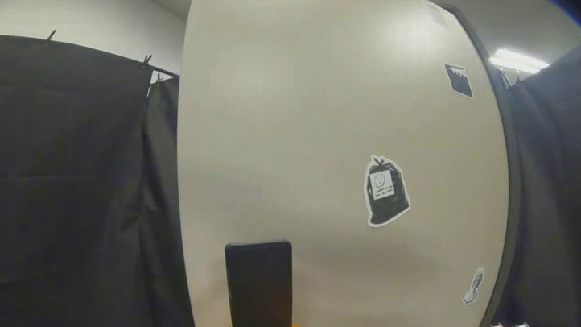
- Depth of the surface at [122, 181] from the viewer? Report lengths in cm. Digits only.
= 102.0
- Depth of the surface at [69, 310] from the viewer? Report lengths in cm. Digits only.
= 56.2
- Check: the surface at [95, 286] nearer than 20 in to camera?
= no
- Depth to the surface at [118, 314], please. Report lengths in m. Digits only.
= 0.740
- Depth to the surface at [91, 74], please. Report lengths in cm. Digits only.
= 93.1
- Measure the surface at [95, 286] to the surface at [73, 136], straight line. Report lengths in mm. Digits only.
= 717
